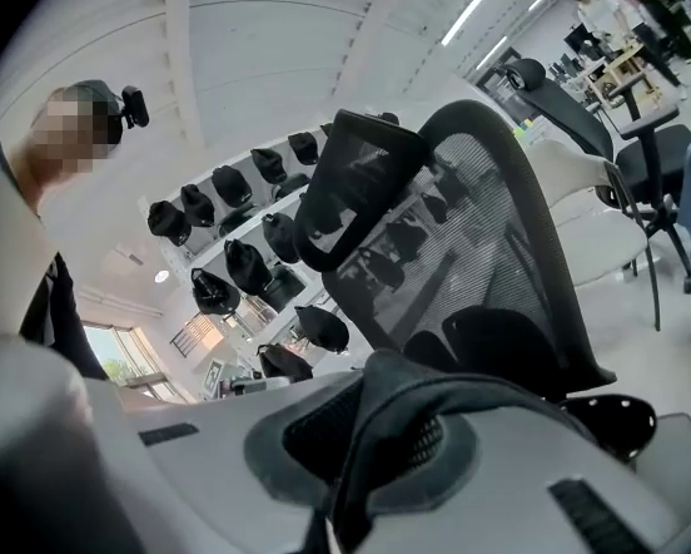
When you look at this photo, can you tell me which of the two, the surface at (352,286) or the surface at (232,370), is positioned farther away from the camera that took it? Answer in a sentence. I'd go with the surface at (352,286).
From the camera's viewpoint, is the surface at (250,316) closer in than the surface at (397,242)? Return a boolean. false
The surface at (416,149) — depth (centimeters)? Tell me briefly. 21.0 cm, roughly.
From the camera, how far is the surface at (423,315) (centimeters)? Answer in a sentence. That's 34.2 cm.
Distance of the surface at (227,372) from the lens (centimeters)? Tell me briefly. Estimated at 28.7 cm.
